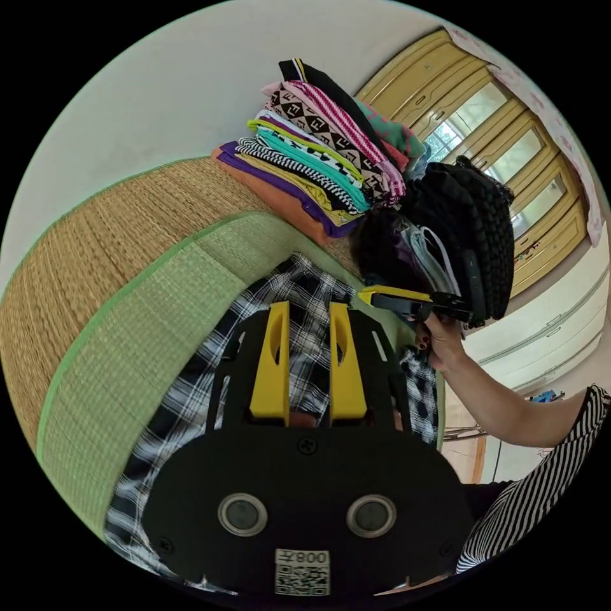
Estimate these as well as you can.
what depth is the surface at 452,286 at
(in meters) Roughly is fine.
roughly 0.35 m
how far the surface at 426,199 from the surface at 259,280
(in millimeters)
roughly 362 mm
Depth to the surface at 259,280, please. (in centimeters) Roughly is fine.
roughly 27 cm
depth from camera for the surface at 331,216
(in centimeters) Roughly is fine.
roughly 34 cm
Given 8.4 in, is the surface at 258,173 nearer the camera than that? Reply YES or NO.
NO
